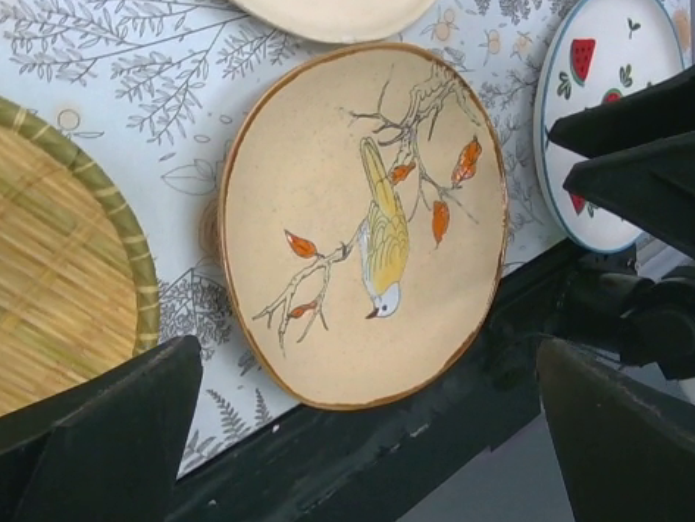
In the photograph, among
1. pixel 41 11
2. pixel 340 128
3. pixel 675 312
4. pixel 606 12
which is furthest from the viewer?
pixel 606 12

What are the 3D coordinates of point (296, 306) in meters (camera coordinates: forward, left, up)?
(0.307, 0.027, -0.024)

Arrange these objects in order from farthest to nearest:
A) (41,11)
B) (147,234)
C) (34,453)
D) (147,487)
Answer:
(147,234) > (41,11) > (147,487) > (34,453)

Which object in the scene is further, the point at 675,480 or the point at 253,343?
the point at 253,343

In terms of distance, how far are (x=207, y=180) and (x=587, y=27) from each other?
0.31 meters

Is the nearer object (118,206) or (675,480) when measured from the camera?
(675,480)

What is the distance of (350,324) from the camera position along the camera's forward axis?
33.0 centimetres

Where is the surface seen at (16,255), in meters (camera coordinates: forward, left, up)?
(0.230, 0.129, 0.002)

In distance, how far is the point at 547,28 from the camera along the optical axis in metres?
0.41

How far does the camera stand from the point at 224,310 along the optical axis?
0.973 feet

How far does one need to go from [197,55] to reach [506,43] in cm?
21.7

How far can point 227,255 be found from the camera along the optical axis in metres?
0.26

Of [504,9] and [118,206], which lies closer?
[118,206]

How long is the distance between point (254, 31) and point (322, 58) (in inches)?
1.47

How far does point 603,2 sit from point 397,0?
0.664 ft

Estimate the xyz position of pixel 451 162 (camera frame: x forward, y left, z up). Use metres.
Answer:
(0.357, -0.065, 0.061)

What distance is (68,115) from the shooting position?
244 mm

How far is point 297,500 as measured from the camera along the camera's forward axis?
340mm

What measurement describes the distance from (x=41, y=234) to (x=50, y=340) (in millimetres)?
44

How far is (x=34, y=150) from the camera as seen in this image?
0.22 m

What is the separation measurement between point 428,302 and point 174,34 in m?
0.21

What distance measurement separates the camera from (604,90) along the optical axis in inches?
17.61

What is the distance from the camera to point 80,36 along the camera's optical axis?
24.3cm
